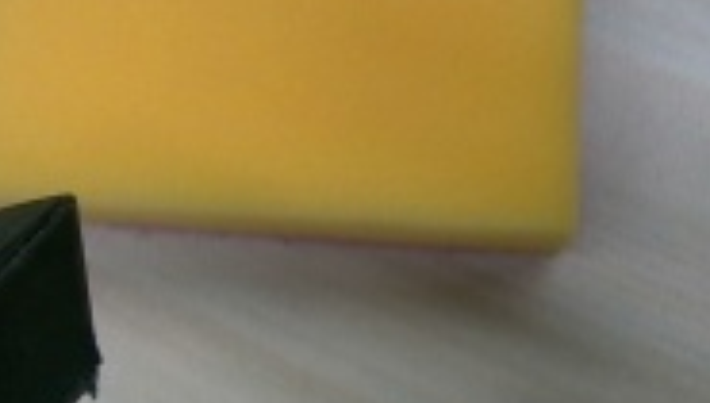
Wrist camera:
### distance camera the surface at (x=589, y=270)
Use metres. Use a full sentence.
From the lens, the surface at (x=589, y=270) is about 0.155 m away.

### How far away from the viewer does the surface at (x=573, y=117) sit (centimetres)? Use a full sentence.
The camera sees the surface at (x=573, y=117) at a depth of 12.9 cm.

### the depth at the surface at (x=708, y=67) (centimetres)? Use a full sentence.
From where the picture was taken, the surface at (x=708, y=67) is about 15.9 cm away.

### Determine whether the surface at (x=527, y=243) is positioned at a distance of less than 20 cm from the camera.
Yes

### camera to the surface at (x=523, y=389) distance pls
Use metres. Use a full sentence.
The camera sees the surface at (x=523, y=389) at a depth of 0.153 m.

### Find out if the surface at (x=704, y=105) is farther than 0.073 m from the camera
Yes

